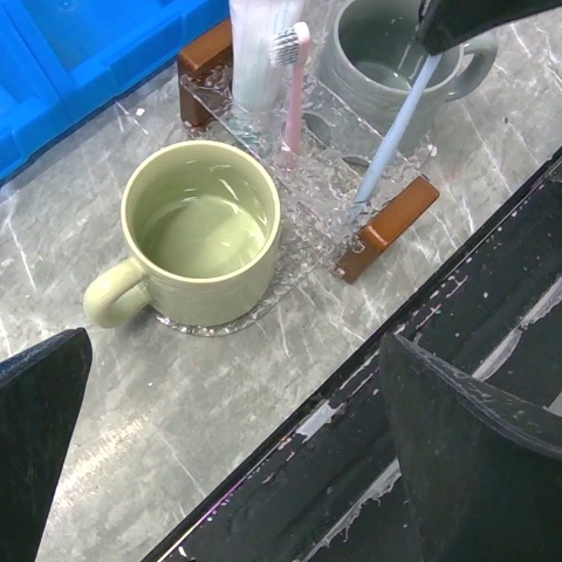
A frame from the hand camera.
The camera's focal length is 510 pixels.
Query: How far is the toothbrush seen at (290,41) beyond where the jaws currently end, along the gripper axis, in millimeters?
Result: 135
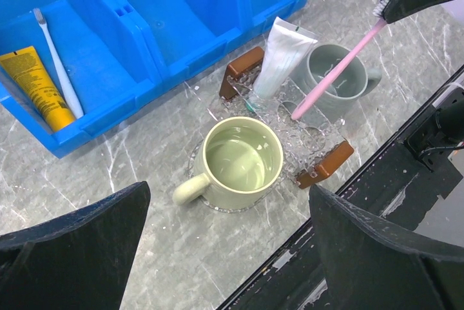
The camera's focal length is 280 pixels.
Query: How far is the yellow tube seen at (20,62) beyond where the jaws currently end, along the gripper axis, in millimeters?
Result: 240
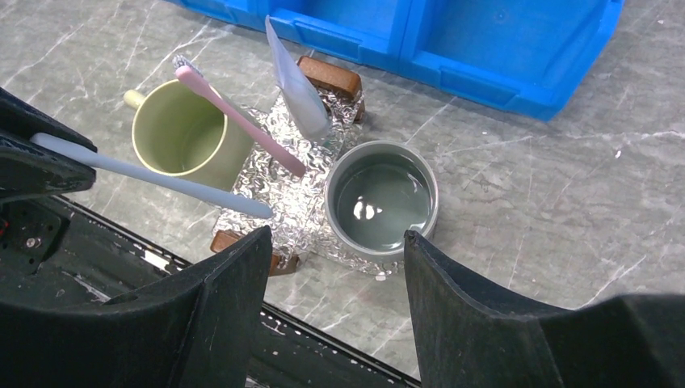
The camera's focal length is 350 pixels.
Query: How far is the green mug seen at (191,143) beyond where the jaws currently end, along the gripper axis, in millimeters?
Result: 207
